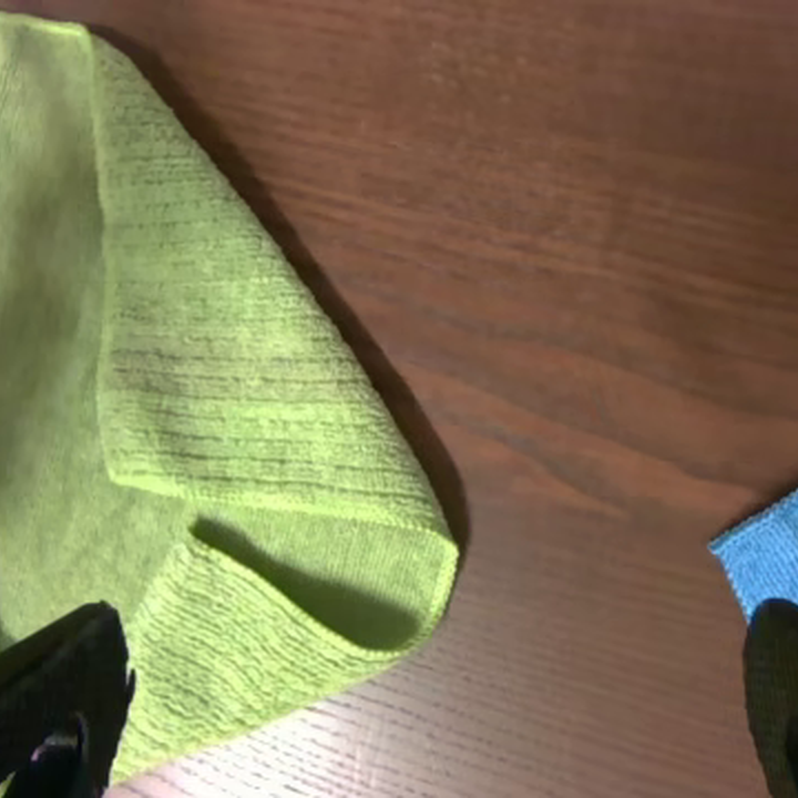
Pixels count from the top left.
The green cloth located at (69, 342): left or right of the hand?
Left
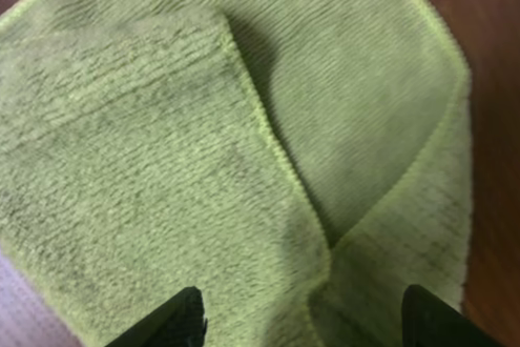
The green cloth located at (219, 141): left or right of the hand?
Left
